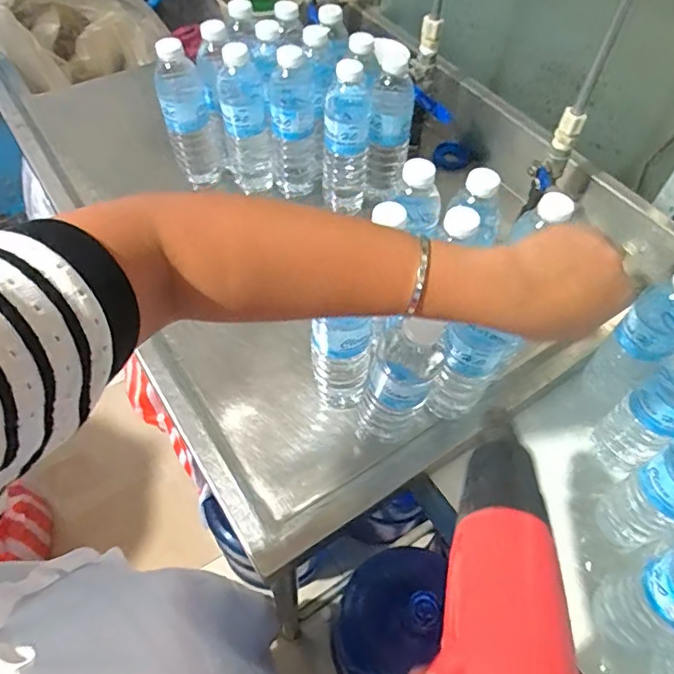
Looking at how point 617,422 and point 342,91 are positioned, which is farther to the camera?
point 342,91

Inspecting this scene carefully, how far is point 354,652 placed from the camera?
3.171ft

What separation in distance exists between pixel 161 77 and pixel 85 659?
0.667m

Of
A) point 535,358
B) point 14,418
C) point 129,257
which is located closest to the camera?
point 14,418

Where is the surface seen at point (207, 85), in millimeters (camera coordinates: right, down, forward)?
(-174, -337, 724)

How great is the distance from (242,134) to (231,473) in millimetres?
453

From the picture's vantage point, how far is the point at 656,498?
489mm

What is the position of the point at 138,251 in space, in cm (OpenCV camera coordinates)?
(-10.4, -4.5, 28.3)

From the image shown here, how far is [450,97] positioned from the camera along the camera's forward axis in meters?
0.847

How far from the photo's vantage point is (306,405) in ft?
2.017

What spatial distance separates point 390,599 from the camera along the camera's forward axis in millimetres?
943

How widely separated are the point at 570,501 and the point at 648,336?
197 mm

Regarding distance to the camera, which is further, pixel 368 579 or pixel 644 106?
pixel 368 579

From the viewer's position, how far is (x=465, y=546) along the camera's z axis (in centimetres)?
34.8

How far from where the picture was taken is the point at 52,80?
1162 mm

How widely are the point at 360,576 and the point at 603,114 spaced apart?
33.42 inches

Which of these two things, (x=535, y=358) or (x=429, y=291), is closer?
(x=429, y=291)

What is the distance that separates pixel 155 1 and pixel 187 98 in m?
0.828

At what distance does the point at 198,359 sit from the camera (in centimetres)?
63.4

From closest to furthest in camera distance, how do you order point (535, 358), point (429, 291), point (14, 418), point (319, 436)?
1. point (14, 418)
2. point (429, 291)
3. point (319, 436)
4. point (535, 358)

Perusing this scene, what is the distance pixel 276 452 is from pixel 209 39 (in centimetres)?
52.4

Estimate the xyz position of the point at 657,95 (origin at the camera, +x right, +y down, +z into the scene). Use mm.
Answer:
(409, -308, 691)

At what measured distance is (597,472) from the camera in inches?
24.50
